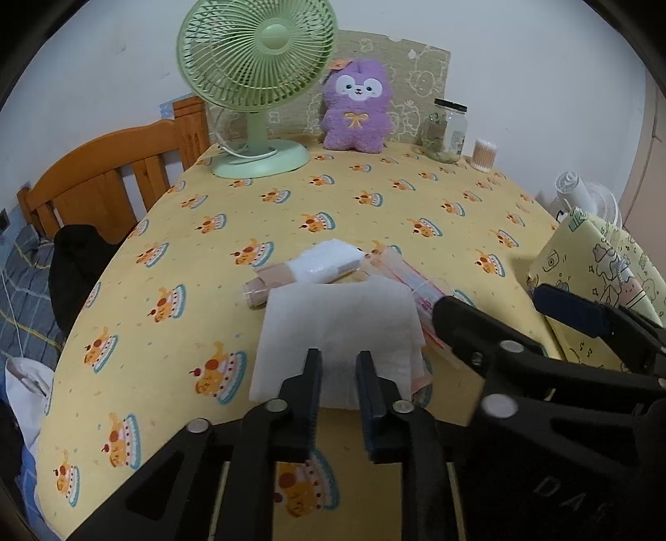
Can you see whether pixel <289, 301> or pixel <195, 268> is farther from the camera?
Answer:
Pixel <195, 268>
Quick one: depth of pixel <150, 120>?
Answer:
39.7 cm
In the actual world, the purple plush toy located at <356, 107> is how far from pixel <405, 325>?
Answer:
44.9 cm
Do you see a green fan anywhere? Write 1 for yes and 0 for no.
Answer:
1
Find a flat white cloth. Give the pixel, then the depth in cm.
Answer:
<338, 316>, 13.1 cm
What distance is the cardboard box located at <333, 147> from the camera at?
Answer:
Can't see any cardboard box
